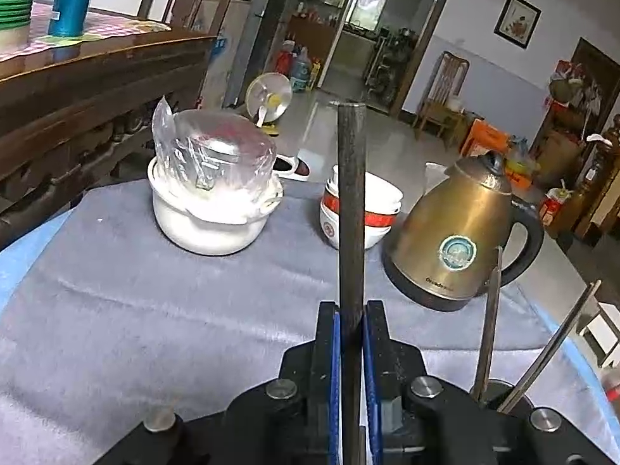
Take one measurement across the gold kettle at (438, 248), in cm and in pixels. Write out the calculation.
Real span ≈ 22.9 cm
Edge pixels: (390, 278), (520, 199)
Span in pixels = √((520 - 390)² + (278 - 199)²) = 152 px
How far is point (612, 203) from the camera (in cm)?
277.2
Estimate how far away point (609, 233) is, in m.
2.823
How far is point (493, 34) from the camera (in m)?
4.138
